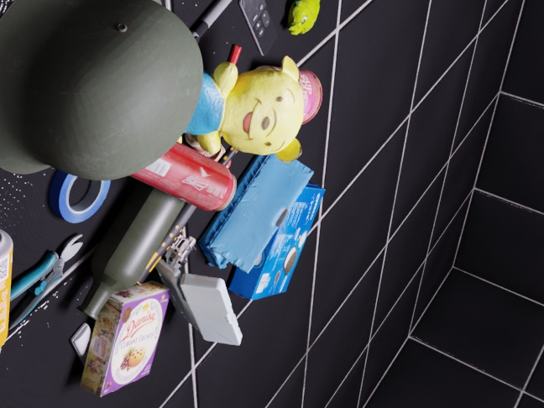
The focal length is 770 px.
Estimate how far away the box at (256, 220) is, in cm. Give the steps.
Edges: (285, 162), (217, 268)
Actual size ≈ 21.9 cm
Apparent size = √((285 − 217)² + (268 − 162)²) = 126 px
Distance from the camera = focal length × actual size ÷ apparent size = 770 × 21.9 ÷ 126 = 133.8 cm
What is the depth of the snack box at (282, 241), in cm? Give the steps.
Edges: (324, 190), (235, 294)
Actual size ≈ 27.1 cm
Apparent size = √((324 − 235)² + (294 − 190)²) = 137 px
Distance from the camera = focal length × actual size ÷ apparent size = 770 × 27.1 ÷ 137 = 152.3 cm
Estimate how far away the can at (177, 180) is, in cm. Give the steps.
Edges: (131, 176), (236, 187)
Actual size ≈ 13.7 cm
Apparent size = √((236 − 131)² + (187 − 176)²) = 106 px
Distance from the camera = focal length × actual size ÷ apparent size = 770 × 13.7 ÷ 106 = 99.5 cm
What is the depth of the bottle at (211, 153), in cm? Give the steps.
Edges: (184, 133), (229, 163)
Actual size ≈ 8.2 cm
Apparent size = √((229 − 184)² + (163 − 133)²) = 54 px
Distance from the camera = focal length × actual size ÷ apparent size = 770 × 8.2 ÷ 54 = 116.9 cm
